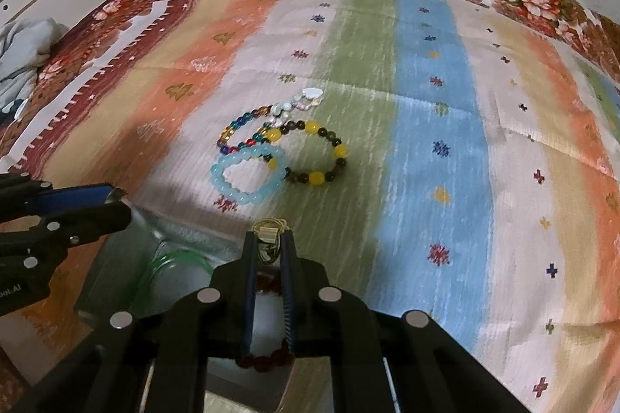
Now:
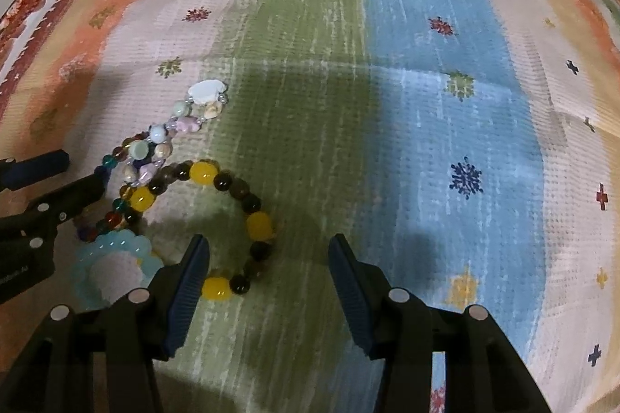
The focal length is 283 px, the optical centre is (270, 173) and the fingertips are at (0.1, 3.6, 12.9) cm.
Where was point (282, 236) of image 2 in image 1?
[351, 159]
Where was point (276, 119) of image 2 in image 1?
[348, 112]
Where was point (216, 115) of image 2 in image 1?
[318, 104]
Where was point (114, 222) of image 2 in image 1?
[253, 144]
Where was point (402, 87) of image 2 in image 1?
[410, 106]
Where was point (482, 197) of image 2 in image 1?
[450, 159]
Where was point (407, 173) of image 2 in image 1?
[411, 143]
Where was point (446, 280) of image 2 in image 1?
[432, 189]
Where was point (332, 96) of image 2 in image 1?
[375, 106]
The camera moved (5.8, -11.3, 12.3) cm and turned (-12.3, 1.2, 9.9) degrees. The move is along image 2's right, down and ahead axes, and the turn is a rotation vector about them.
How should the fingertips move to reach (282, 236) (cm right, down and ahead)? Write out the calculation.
Match in image 1: (351, 159)
Lens distortion: small
Corrected for the turn = (351, 159) rotated by (12.3, -1.2, -9.9) degrees = (339, 83)
Disparity in y = 83 - 236 = -153 px
Pixels from centre = 83 - 173 = -90 px
Depth = (focal length × move down - pixels from centre × move ahead) / disparity = (283 × (-11.3) - (-90) × 12.3) / (-153) = (-3197.9 - (-1107)) / (-153) = -2090.9 / (-153) = 13.7 cm
Right of the camera = (x - centre x) × depth / focal length = (282 - 270) × 13.7 / 283 = 0.6 cm
Down from the camera = (y - centre y) × depth / focal length = (236 - 173) × 13.7 / 283 = 3.0 cm
From the fingertips = (right, down, depth) - fingertips = (0.6, 3.0, 13.7) - (0.1, 3.6, 12.9) = (0.5, -0.6, 0.8) cm
Would closing now pinch that exact spot? maybe
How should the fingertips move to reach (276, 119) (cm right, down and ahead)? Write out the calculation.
Match in image 1: (348, 112)
Lens distortion: too large to triangulate
Estimated depth ≈ 15.5 cm
Right of the camera = (x - centre x) × depth / focal length = (276 - 270) × 15.5 / 283 = 0.3 cm
Down from the camera = (y - centre y) × depth / focal length = (119 - 173) × 15.5 / 283 = -3.0 cm
From the fingertips = (right, down, depth) - fingertips = (0.3, -3.0, 15.5) - (0.1, 3.6, 12.9) = (0.2, -6.6, 2.6) cm
Would closing now pinch that exact spot? no
